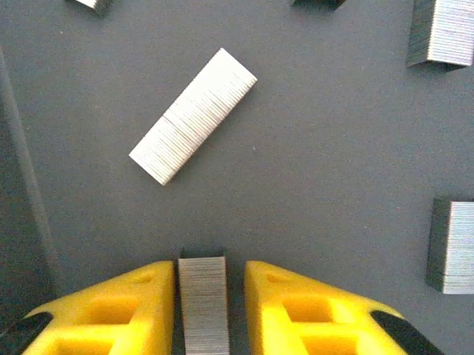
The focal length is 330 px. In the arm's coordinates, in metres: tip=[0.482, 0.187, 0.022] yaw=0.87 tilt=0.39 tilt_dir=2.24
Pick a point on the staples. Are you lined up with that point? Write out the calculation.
Staples: pixel (192, 115)
Going straight down, the gripper lands at: (210, 280)
Error right in the picture: about -0.005 m
Error up in the picture: about 0.047 m
Picture right, in the arm's axes = (cos(yaw), sin(yaw)) = (cos(0.87), sin(0.87)) = (0.645, 0.764)
Picture up, in the arm's axes = (-sin(yaw), cos(yaw)) = (-0.764, 0.645)
Move = error right * picture right + error up * picture up = -0.005 * (0.645, 0.764) + 0.047 * (-0.764, 0.645) = (-0.039, 0.026) m
Target = tip + move = (0.482, 0.187) + (-0.039, 0.026) = (0.443, 0.213) m
Distance to move = sqrt((-0.039)^2 + 0.026^2) = 0.047 m
Lined up (within 0.02 m)? 0.047 >= 0.02, so no
